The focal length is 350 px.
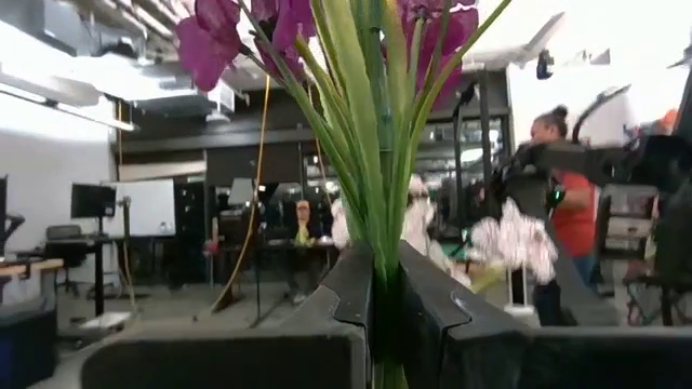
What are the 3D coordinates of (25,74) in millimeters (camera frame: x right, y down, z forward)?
(-3095, -1185, 3312)

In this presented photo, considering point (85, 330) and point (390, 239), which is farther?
point (85, 330)

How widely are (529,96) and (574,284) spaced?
174.44 inches

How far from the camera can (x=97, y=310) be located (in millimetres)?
3607

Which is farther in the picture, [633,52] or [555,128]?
[633,52]

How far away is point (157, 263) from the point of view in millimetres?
4399

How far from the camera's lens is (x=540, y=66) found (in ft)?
13.51

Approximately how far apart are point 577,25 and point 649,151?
14.185 ft

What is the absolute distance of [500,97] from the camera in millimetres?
4493

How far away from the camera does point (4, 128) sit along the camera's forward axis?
347.6 cm

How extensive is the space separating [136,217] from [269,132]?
1.97 m

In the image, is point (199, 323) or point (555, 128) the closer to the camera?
point (555, 128)

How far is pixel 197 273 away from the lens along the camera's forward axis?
14.358 ft

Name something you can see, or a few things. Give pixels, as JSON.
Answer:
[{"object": "person", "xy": [562, 204]}]

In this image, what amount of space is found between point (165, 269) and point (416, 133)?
196.08 inches

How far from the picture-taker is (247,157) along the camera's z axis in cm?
455.6

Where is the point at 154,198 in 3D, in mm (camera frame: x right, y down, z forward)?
(-2456, 5, 4376)

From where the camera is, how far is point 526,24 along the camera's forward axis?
147.69 inches
